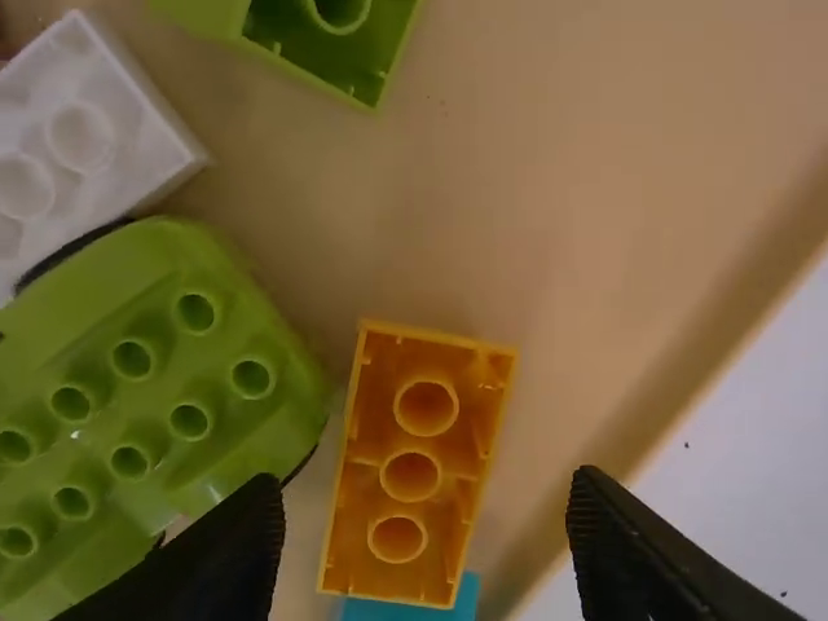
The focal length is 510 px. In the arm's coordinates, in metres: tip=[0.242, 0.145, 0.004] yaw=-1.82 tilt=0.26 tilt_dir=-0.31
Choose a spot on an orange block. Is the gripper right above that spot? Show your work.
Orange block: at (410, 472)
Where the gripper would land: (426, 466)
Error right in the image ≈ -0.003 m
Error up in the image ≈ -0.003 m
Image right, in the arm's axes = (cos(yaw), sin(yaw)) = (cos(-1.82), sin(-1.82)) = (-0.247, -0.969)
Image up, in the arm's axes = (-sin(yaw), cos(yaw)) = (0.969, -0.247)
Move = error right × image right + error up × image up = -0.003 × (-0.247, -0.969) + (-0.003) × (0.969, -0.247) = (-0.002, 0.004) m
Target = tip + move = (0.242, 0.145) + (-0.002, 0.004) = (0.240, 0.149) m
Distance to move = √((-0.002)² + 0.004²) = 0.004 m
Lined up (within 0.02 m)? 0.004 < 0.02, so yes
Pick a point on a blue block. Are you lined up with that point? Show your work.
Blue block: at (467, 600)
Where the gripper would land: (426, 466)
Error right in the image ≈ 0.011 m
Error up in the image ≈ -0.042 m
Image right, in the arm's axes = (cos(yaw), sin(yaw)) = (cos(-1.82), sin(-1.82)) = (-0.247, -0.969)
Image up, in the arm's axes = (-sin(yaw), cos(yaw)) = (0.969, -0.247)
Move = error right × image right + error up × image up = 0.011 × (-0.247, -0.969) + (-0.042) × (0.969, -0.247) = (-0.043, 0.000) m
Target = tip + move = (0.242, 0.145) + (-0.043, 0.000) = (0.199, 0.145) m
Distance to move = √((-0.043)² + 0.000²) = 0.043 m
Lined up (within 0.02 m)? 0.043 ≥ 0.02, so no
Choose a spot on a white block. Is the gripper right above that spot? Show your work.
White block: at (84, 142)
Where the gripper would land: (426, 466)
Error right in the image ≈ -0.063 m
Error up in the image ≈ 0.066 m
Image right, in the arm's axes = (cos(yaw), sin(yaw)) = (cos(-1.82), sin(-1.82)) = (-0.247, -0.969)
Image up, in the arm's axes = (-sin(yaw), cos(yaw)) = (0.969, -0.247)
Move = error right × image right + error up × image up = -0.063 × (-0.247, -0.969) + 0.066 × (0.969, -0.247) = (0.080, 0.045) m
Target = tip + move = (0.242, 0.145) + (0.080, 0.045) = (0.322, 0.190) m
Distance to move = √(0.080² + 0.045²) = 0.092 m
Lined up (within 0.02 m)? 0.092 ≥ 0.02, so no
